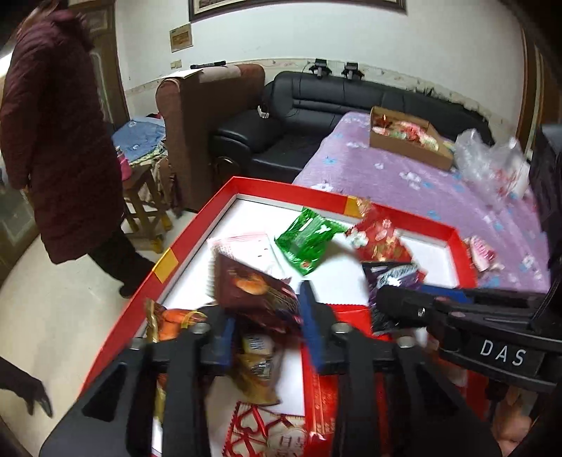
Input: In this picture, how far from the camera is pixel x=380, y=230? Reply in plain English.
Output: 6.8 in, roughly.
Input: What's the camera's distance to pixel x=247, y=324? Reply in plain English.
Output: About 4.2 in.
Input: So how far is pixel x=380, y=230 from pixel x=127, y=171? Reply in plain English.
Output: Somewhere around 46.3 in.
Input: Which is at less depth: pixel x=440, y=240 or pixel x=144, y=110? Reply in plain English.
Output: Pixel x=440, y=240, by the look of it.
Input: What's the distance to pixel x=245, y=217 from the camera position? Reply in plain English.
Output: Depth: 8.9 in.
Input: How much distance separates the camera from pixel x=341, y=148? Reply in plain English.
Output: 14.4 in.
